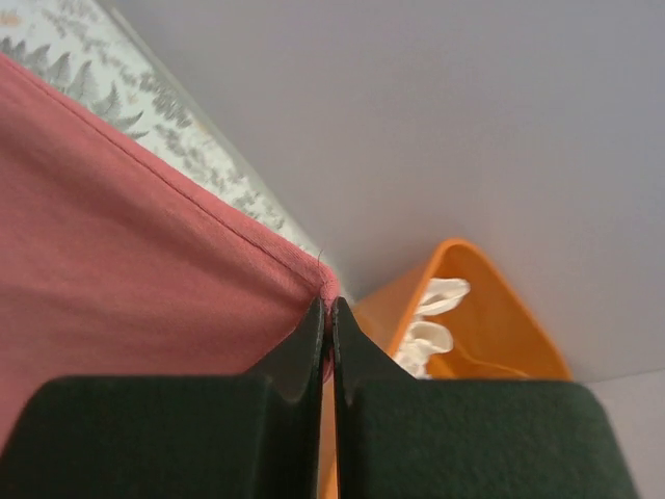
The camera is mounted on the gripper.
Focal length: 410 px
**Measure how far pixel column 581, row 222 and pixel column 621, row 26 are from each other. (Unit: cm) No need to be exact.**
18 cm

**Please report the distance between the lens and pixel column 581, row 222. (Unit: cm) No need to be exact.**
41 cm

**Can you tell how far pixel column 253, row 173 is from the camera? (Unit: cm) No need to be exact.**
54 cm

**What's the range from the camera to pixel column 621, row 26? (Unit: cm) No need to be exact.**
32 cm

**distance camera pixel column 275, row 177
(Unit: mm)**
543 mm

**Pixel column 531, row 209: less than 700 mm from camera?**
yep

